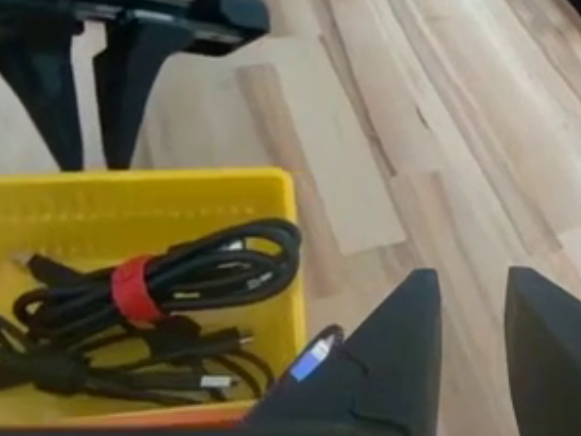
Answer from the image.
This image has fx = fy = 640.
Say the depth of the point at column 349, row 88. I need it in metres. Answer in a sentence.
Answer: Seen from the camera, the point at column 349, row 88 lies at a depth of 0.464 m.
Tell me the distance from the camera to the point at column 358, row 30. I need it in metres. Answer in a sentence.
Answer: In this image, the depth of the point at column 358, row 30 is roughly 0.508 m.
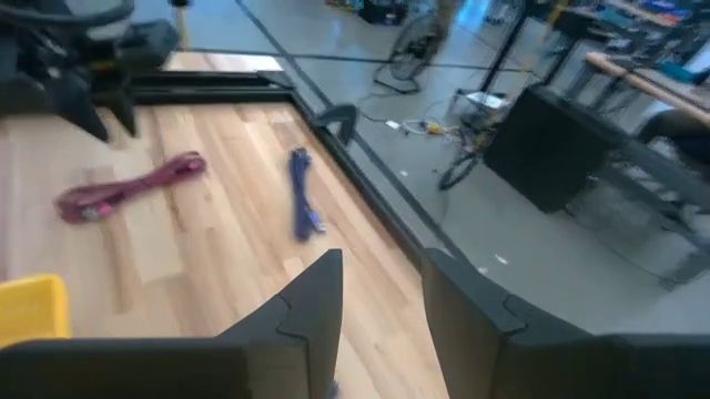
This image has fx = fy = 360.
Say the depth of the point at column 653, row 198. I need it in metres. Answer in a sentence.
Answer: Seen from the camera, the point at column 653, row 198 lies at a depth of 2.315 m.
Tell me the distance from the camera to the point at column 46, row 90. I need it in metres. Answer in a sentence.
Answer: In this image, the depth of the point at column 46, row 90 is roughly 0.240 m.
